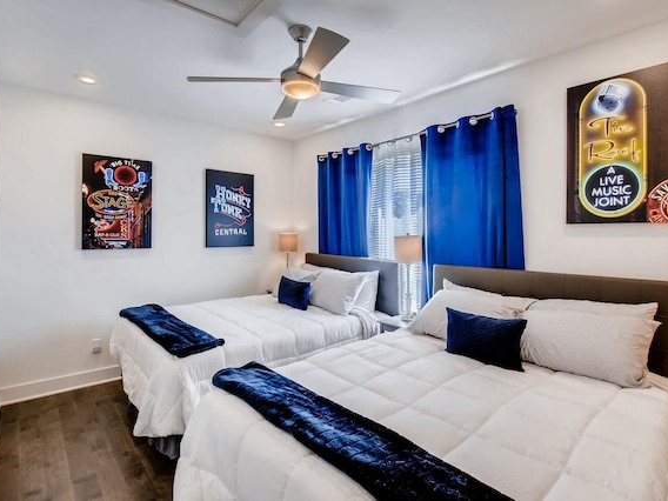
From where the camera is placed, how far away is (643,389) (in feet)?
6.41

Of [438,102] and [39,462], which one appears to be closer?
[39,462]

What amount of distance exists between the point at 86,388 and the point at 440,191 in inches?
153

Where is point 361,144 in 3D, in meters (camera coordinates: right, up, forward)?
(0.31, 1.20, 4.15)

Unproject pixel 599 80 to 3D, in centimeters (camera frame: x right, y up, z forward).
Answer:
(180, 115, 256)

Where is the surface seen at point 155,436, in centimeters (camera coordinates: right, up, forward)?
(-109, -114, 221)

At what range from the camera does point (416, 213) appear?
12.2 ft

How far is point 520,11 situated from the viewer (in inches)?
86.4

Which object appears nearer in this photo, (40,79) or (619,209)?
(619,209)

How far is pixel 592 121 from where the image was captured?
2580mm

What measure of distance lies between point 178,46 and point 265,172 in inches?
95.9

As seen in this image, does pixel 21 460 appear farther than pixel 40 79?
No

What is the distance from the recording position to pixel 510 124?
295 cm

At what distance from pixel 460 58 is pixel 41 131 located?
12.0 ft

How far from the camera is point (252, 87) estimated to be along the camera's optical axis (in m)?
3.25

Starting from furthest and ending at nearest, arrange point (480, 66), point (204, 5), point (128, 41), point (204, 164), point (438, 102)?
1. point (204, 164)
2. point (438, 102)
3. point (480, 66)
4. point (128, 41)
5. point (204, 5)

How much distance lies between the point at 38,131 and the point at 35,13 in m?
1.49

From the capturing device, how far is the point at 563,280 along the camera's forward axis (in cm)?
267

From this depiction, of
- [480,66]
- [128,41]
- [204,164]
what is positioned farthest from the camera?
[204,164]

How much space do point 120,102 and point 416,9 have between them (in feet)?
9.85

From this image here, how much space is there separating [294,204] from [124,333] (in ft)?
9.31

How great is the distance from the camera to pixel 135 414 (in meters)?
2.94

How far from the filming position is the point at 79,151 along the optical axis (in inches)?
137
